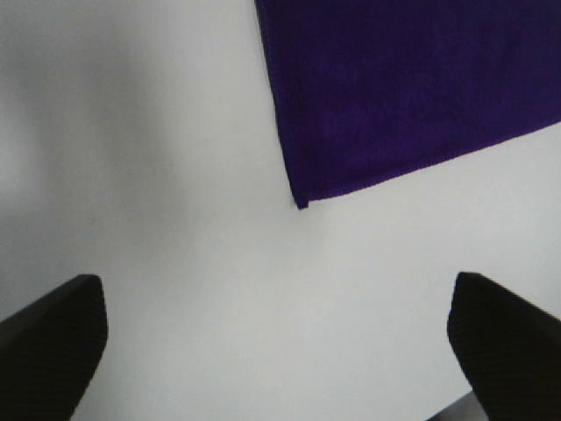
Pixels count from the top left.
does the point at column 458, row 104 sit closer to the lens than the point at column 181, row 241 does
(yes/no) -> no
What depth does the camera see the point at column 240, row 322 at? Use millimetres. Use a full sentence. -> From where the picture was taken, the point at column 240, row 322 is about 204 millimeters away.
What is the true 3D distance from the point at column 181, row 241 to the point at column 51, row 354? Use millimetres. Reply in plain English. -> Straight-line distance, the point at column 181, row 241 to the point at column 51, row 354: 95 millimeters.
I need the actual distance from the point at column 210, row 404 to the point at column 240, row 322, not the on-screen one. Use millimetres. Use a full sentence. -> A straight line from the point at column 210, row 404 to the point at column 240, row 322 would be 40 millimeters long.
